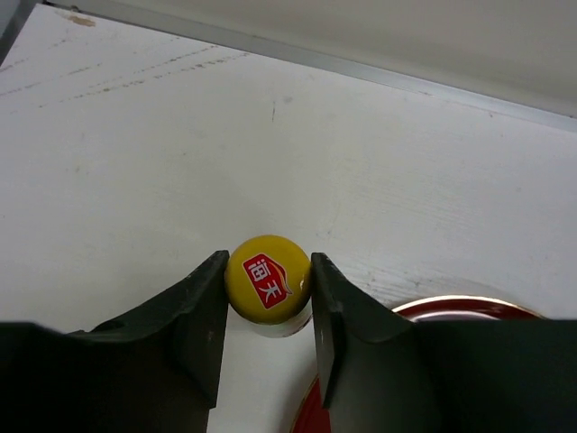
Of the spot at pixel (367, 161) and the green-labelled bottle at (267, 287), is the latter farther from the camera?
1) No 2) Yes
1
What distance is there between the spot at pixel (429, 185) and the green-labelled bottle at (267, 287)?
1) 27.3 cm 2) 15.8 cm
1
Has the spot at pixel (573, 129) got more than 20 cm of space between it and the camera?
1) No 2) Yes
2
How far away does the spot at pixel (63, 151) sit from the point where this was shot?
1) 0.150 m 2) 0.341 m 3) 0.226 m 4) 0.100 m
2
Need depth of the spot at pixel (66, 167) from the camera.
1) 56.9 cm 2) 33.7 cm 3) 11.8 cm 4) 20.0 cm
2
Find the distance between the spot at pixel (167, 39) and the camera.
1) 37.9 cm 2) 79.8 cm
1
